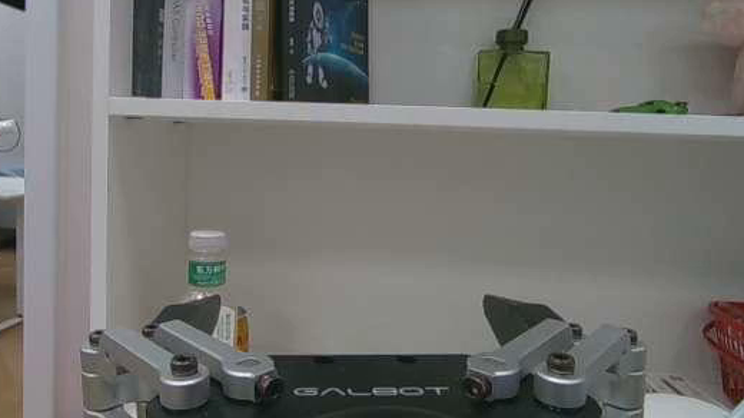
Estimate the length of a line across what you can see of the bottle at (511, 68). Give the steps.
Real size ≈ 9.0 cm
Edges: (477, 68), (548, 68)
Size in pixels = 548 - 477 = 71 px
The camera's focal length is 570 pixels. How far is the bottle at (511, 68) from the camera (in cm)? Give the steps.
Distance = focal length * real size / size in pixels = 570 * 9.0 / 71 = 72.3 cm
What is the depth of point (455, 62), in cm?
77.0
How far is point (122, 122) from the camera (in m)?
0.614
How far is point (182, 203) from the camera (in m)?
0.803
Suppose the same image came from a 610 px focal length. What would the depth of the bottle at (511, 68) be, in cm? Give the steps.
Distance = focal length * real size / size in pixels = 610 * 9.0 / 71 = 77.3 cm
